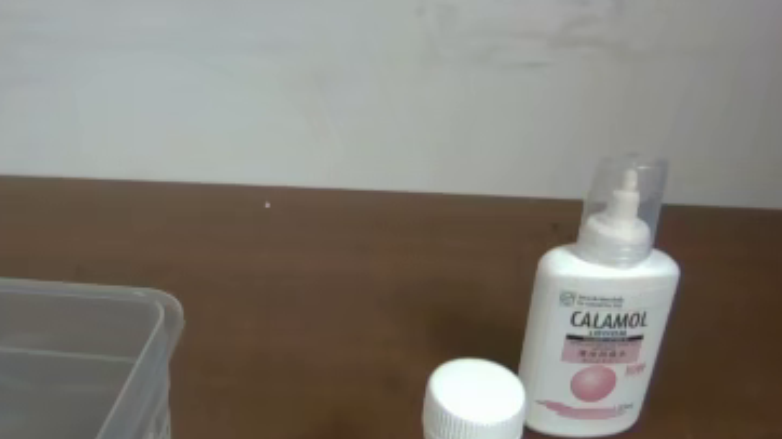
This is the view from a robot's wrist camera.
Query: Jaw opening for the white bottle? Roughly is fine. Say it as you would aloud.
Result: Six centimetres.
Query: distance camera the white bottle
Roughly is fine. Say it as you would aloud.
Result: Thirty centimetres.
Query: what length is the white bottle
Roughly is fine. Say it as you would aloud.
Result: Fourteen centimetres.
